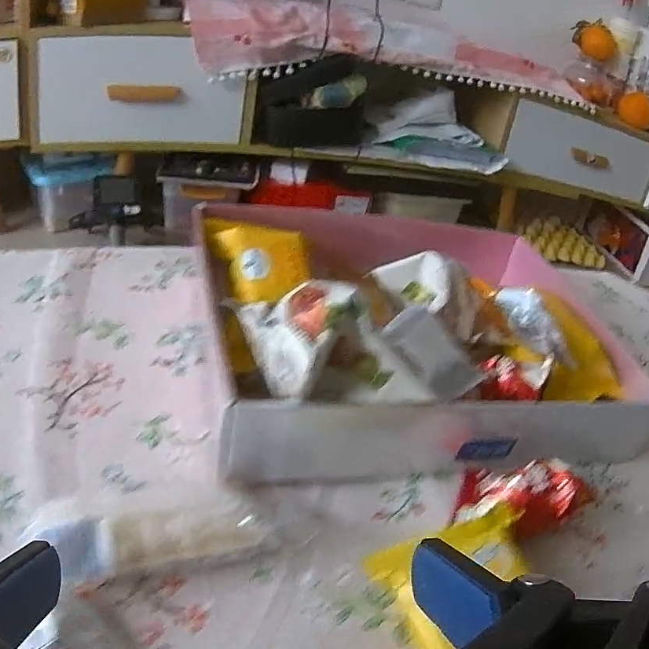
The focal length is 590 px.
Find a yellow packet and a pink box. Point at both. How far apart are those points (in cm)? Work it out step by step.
Yellow packet: at (269, 262), depth ≈ 30.7 cm
Pink box: at (273, 439), depth ≈ 23.5 cm
Gap across the image ≈ 9.0 cm
Depth gap = 30.7 - 23.5 = 7.2 cm
Straight-line distance = sqrt(gap across the image^2 + depth gap^2) = sqrt(9.0^2 + 7.2^2) = 11.5 cm
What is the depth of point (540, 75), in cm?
95.4
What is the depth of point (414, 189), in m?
1.100
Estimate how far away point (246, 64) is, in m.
0.864
